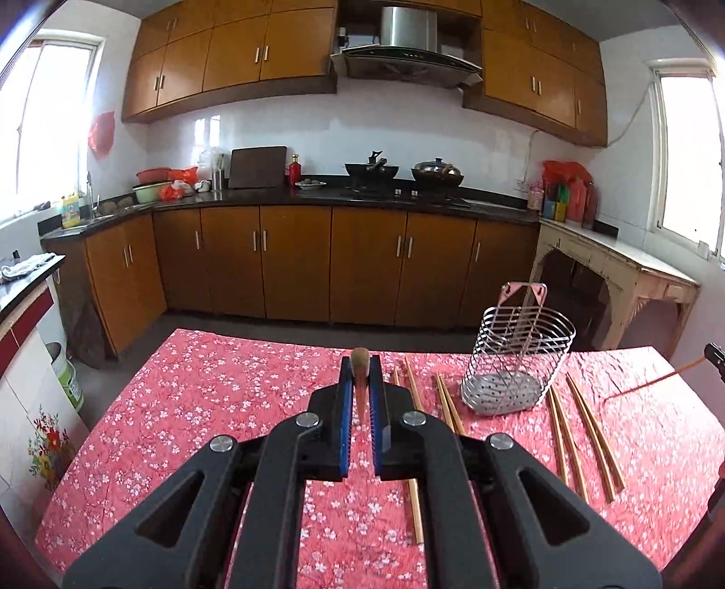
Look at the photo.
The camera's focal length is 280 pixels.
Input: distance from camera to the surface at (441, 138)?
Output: About 1.7 meters.
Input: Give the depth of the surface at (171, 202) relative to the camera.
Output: About 1.4 meters.
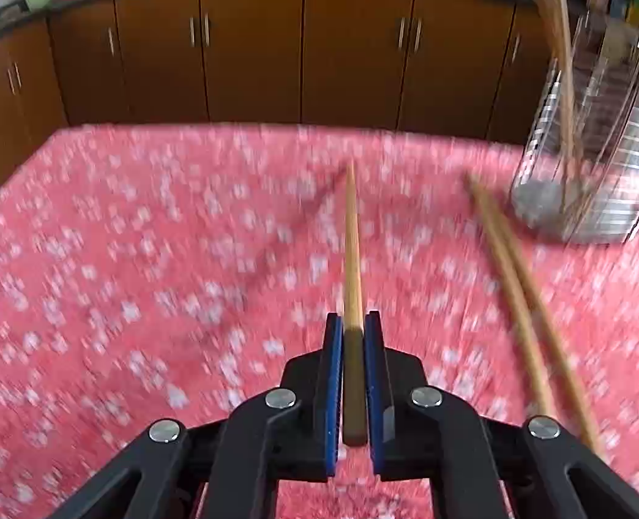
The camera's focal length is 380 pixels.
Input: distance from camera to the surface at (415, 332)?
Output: About 0.2 meters.
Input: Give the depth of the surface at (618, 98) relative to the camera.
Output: About 0.2 meters.
